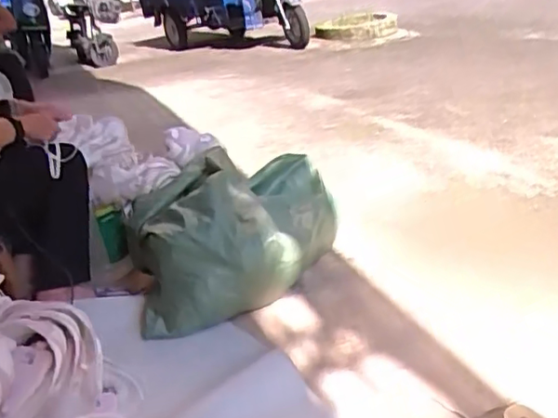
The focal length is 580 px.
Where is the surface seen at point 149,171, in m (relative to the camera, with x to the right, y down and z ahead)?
(-0.428, -0.124, 1.990)

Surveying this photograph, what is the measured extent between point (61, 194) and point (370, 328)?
0.810 meters

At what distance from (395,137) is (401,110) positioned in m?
0.285

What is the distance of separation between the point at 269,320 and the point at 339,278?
10.10 inches

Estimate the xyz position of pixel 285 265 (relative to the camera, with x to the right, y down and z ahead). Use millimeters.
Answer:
(17, 128, 1316)

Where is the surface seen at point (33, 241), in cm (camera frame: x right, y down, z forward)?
(-58.6, 7.8, 145.6)

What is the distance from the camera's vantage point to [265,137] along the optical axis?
9.140ft

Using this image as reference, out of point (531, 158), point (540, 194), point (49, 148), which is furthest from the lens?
point (531, 158)

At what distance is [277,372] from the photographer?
3.704 ft

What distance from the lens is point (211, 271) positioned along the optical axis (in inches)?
51.77

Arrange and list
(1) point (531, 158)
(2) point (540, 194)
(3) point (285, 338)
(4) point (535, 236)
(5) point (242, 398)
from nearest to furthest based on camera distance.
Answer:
(5) point (242, 398) → (3) point (285, 338) → (4) point (535, 236) → (2) point (540, 194) → (1) point (531, 158)

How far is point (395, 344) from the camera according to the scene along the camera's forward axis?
3.992 ft

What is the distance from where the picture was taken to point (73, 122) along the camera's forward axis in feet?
5.020

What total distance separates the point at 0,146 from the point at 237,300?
0.616 meters

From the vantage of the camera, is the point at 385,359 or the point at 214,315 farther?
the point at 214,315

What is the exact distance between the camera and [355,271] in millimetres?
1530

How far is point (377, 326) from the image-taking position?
4.203ft

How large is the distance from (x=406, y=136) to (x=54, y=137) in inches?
58.94

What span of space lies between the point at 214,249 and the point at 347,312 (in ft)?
1.140

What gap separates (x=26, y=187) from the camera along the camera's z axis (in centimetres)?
141.6

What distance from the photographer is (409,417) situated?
1027 millimetres

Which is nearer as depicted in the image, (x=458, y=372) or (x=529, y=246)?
(x=458, y=372)

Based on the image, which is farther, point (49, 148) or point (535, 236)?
point (535, 236)
